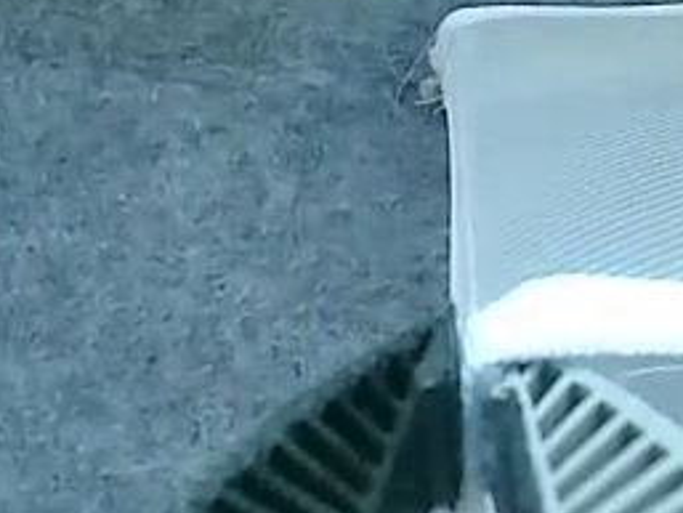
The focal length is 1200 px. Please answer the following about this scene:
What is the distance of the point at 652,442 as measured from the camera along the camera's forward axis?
0.104 meters

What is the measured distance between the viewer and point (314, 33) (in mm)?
304

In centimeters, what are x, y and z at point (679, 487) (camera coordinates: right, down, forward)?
(2.8, 1.9, 9.9)

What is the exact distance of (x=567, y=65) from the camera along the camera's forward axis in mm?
277

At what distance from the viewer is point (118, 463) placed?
30.2cm

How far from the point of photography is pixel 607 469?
4.06 inches

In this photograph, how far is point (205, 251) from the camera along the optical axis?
11.93 inches

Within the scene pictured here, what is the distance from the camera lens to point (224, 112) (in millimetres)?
305

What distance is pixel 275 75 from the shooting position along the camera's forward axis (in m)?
0.304

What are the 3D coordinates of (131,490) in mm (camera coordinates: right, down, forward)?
(-49, 56, 301)

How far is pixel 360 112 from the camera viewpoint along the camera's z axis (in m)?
0.300

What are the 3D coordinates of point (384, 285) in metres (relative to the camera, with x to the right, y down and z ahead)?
(0.010, 0.007, 0.296)
